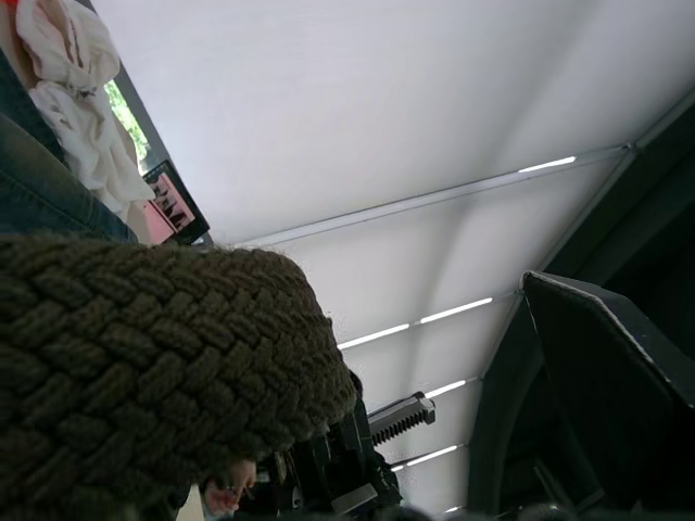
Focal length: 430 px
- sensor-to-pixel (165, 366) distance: 0.060m
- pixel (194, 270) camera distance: 0.067m
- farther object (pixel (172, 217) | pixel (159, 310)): Pixel (172, 217)
